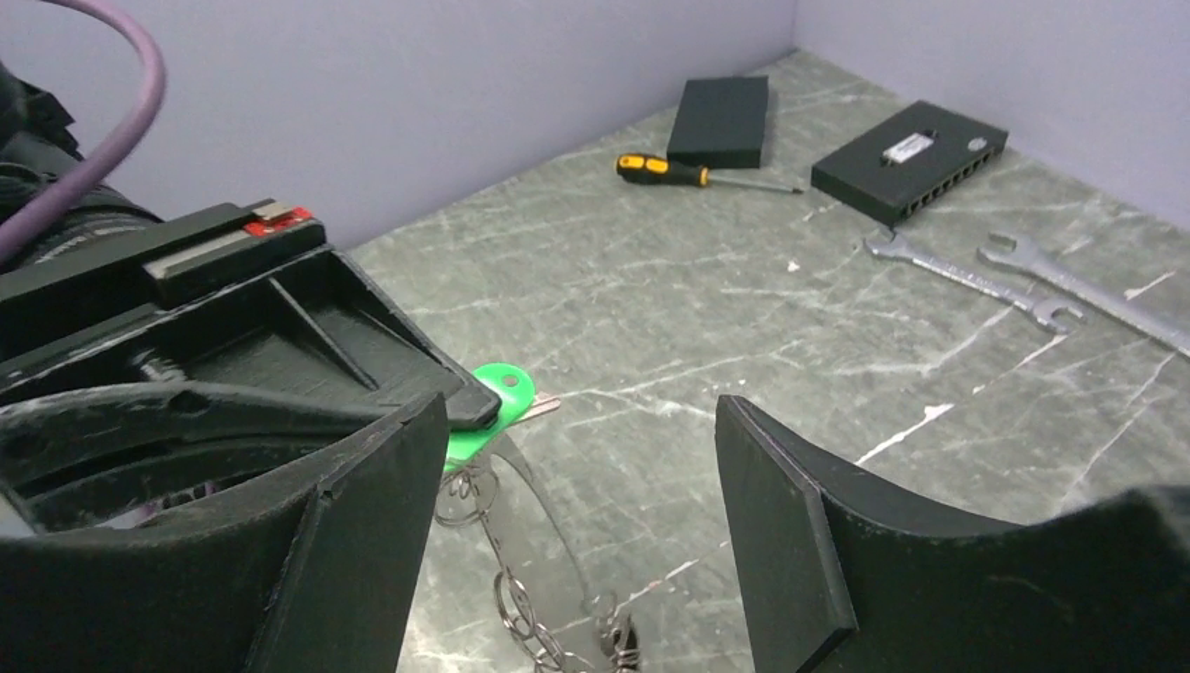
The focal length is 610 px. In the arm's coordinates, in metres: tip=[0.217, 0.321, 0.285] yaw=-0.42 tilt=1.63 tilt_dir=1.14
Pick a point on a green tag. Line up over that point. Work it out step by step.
Green tag: pixel (497, 375)
Spot straight below the gripper: below the image
Error right in the image: about -0.035 m
Error up in the image: about 0.037 m
Image right, in the arm's axes = (cos(yaw), sin(yaw)) = (cos(-0.42), sin(-0.42)) = (0.913, -0.408)
Image up, in the arm's axes = (-sin(yaw), cos(yaw)) = (0.408, 0.913)
Move = error right * image right + error up * image up = -0.035 * (0.913, -0.408) + 0.037 * (0.408, 0.913) = (-0.017, 0.048) m
New position = tip + move = (0.217, 0.321) + (-0.017, 0.048) = (0.200, 0.369) m
Distance to move = sqrt((-0.017)^2 + 0.048^2) = 0.051 m
Lined up already (within 0.02 m)? 0.051 >= 0.02, so no
